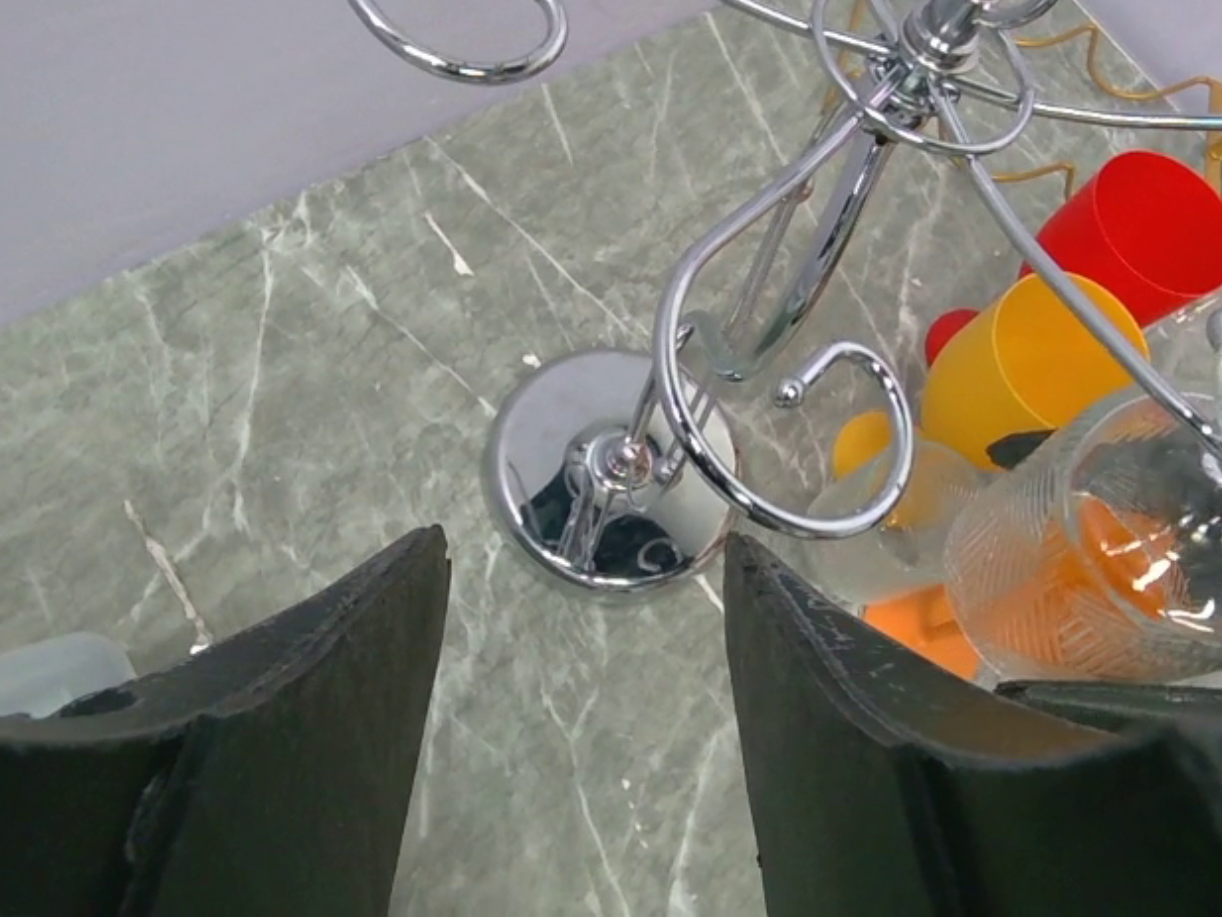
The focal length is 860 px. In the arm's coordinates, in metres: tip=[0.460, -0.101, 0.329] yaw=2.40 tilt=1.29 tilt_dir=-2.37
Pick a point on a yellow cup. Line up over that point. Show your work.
Yellow cup: at (1036, 347)
Spot straight below the gripper: (481, 716)
Error right in the picture: about 0.260 m
Error up in the picture: about 0.175 m
Picture right, in the arm's axes = (cos(yaw), sin(yaw)) = (cos(2.40), sin(2.40)) = (-0.737, 0.675)
Picture up, in the arm's axes = (-sin(yaw), cos(yaw)) = (-0.675, -0.737)
Move = error right * picture right + error up * picture up = 0.260 * (-0.737, 0.675) + 0.175 * (-0.675, -0.737) = (-0.310, 0.047) m
Goal = tip + move = (0.460, -0.101) + (-0.310, 0.047) = (0.150, -0.054) m
Length of the move = sqrt((-0.310)^2 + 0.047^2) = 0.314 m
Already lined up (within 0.02 m)? 0.314 >= 0.02, so no
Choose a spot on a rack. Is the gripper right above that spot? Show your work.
Rack: at (605, 509)
Spot straight below the gripper: (481, 716)
Error right in the picture: about 0.058 m
Error up in the picture: about 0.109 m
Picture right, in the arm's axes = (cos(yaw), sin(yaw)) = (cos(2.40), sin(2.40)) = (-0.737, 0.675)
Picture up, in the arm's axes = (-sin(yaw), cos(yaw)) = (-0.675, -0.737)
Move = error right * picture right + error up * picture up = 0.058 * (-0.737, 0.675) + 0.109 * (-0.675, -0.737) = (-0.116, -0.041) m
Goal = tip + move = (0.460, -0.101) + (-0.116, -0.041) = (0.344, -0.142) m
Length of the move = sqrt((-0.116)^2 + (-0.041)^2) = 0.123 m
Lined up (within 0.02 m)? 0.123 >= 0.02, so no
